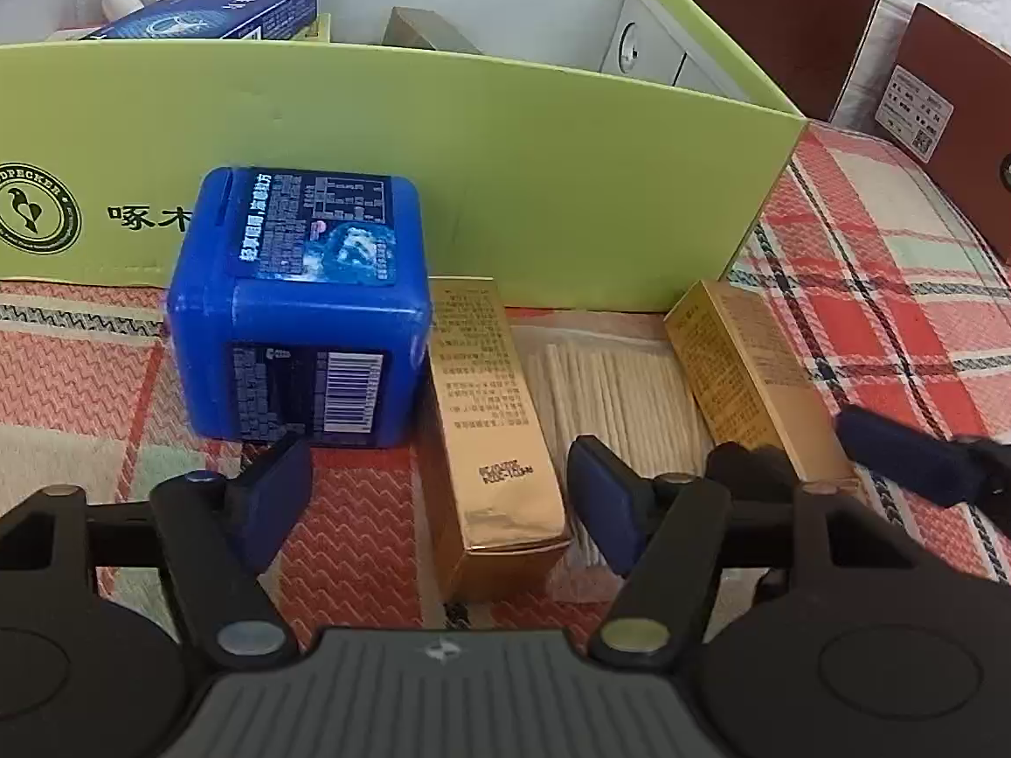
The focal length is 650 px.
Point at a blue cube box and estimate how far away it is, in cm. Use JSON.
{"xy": [297, 295], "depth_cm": 13.3}
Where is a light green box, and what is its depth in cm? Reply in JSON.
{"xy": [573, 181], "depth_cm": 17.8}
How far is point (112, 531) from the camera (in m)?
0.085
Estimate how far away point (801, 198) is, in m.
0.298
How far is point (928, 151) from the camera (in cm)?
36.5
